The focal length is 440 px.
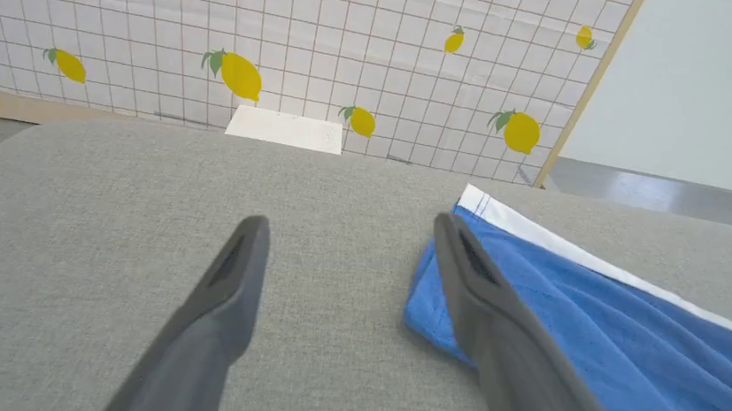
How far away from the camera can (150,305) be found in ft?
0.756

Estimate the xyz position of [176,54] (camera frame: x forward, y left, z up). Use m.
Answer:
(0.815, 0.369, 0.295)

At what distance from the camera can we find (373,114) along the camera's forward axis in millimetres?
904

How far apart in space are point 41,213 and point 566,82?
0.882m

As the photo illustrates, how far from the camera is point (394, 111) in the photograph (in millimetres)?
903

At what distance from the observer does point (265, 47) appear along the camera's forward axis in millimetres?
813

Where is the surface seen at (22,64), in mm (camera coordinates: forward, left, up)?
(813, 694, 285)

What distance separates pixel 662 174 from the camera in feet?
4.067

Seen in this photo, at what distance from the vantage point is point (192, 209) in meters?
0.298

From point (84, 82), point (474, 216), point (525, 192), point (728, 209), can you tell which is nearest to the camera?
point (474, 216)

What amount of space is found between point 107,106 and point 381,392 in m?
0.909

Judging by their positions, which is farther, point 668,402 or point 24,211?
point 24,211

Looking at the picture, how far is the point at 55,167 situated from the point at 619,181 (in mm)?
1306

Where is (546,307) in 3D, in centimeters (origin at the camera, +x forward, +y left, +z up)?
(26.8, -10.5, -6.0)

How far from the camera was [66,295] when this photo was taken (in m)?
0.226

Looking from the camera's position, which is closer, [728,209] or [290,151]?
[290,151]

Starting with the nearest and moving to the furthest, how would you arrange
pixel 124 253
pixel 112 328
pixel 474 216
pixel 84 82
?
pixel 112 328 → pixel 124 253 → pixel 474 216 → pixel 84 82

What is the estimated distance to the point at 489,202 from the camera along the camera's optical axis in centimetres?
36.2

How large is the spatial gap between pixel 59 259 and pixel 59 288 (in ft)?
0.079

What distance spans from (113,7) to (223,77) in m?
0.227

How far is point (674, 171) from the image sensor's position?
123.4 centimetres

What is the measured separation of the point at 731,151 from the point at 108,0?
1521mm
